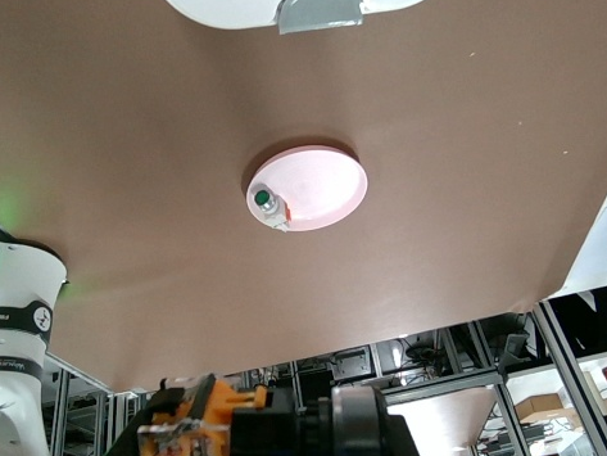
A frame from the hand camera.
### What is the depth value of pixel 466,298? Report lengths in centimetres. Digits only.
116.9

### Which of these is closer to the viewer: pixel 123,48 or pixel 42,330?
pixel 123,48

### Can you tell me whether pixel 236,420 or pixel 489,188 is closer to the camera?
pixel 236,420

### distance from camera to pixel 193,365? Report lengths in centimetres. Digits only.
121.8

